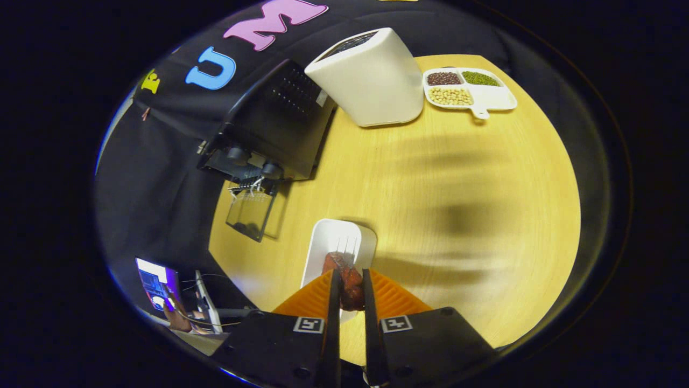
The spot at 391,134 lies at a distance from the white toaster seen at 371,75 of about 119 millimeters.
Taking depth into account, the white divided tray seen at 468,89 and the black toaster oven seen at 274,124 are 318 millimeters apart.
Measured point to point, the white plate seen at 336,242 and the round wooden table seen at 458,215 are 160 millimeters apart.
